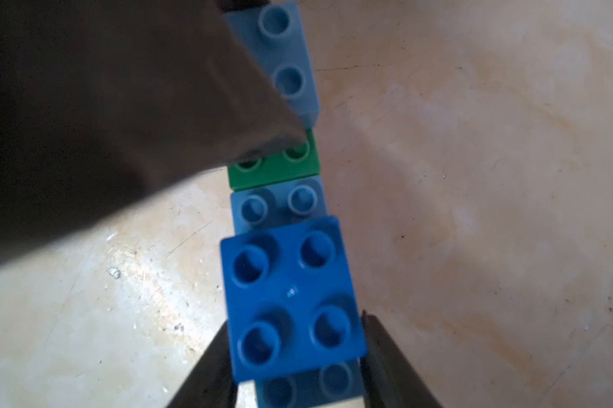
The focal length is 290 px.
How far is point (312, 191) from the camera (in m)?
0.10
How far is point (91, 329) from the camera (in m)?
0.17
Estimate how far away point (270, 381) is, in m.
0.08
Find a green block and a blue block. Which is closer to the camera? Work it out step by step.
Green block: pixel (295, 164), depth ≈ 10.0 cm
Blue block: pixel (292, 314), depth ≈ 7.8 cm
Compare the depths: 7.8 < 10.0
Answer: blue block
